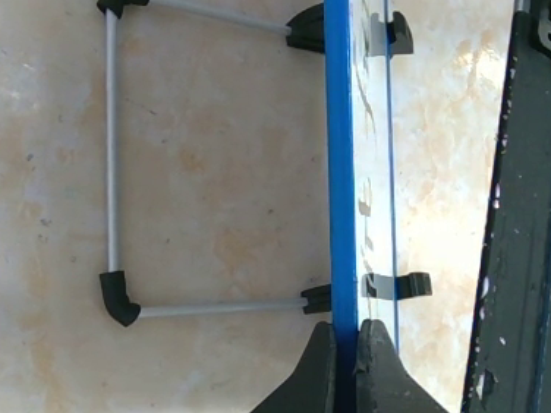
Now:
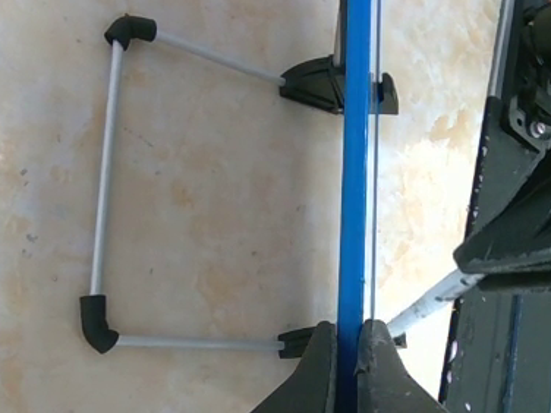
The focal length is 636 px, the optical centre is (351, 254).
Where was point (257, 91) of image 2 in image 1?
[260, 42]
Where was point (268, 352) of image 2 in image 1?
[293, 309]
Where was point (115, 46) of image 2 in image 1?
[108, 15]
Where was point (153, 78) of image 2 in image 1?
[149, 42]
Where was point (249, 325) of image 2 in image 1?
[271, 284]
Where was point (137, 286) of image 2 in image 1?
[154, 257]
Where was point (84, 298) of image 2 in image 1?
[103, 275]
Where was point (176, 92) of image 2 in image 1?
[175, 54]
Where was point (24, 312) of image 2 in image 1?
[47, 295]
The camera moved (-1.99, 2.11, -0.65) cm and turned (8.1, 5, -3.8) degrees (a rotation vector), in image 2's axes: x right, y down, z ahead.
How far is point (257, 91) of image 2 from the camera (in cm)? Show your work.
Same point in image 1: (260, 42)
Lens distortion: small
Corrected for the turn = (260, 42) rotated by (-8.1, -5, 3.8) degrees = (218, 128)
Shift in x = 218 - 257 = -39 px
Pixels from centre = 218 - 351 = -133 px
Depth = (focal length * move right - pixels from centre * move ahead) / shift = (636 * (-1.99) - (-133) * (-0.65)) / (-39) = (-1265.64 - 86.45) / (-39) = -1352.09 / (-39) = 34.7 cm
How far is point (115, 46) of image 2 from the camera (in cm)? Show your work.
Same point in image 1: (108, 15)
Lens distortion: small
Corrected for the turn = (108, 15) rotated by (-8.1, -5, 3.8) degrees = (68, 89)
Shift in x = 68 - 115 = -47 px
Pixels from centre = 68 - 351 = -283 px
Depth = (focal length * move right - pixels from centre * move ahead) / shift = (636 * (-1.99) - (-283) * (-0.65)) / (-47) = (-1265.64 - 183.95) / (-47) = -1449.59 / (-47) = 30.8 cm
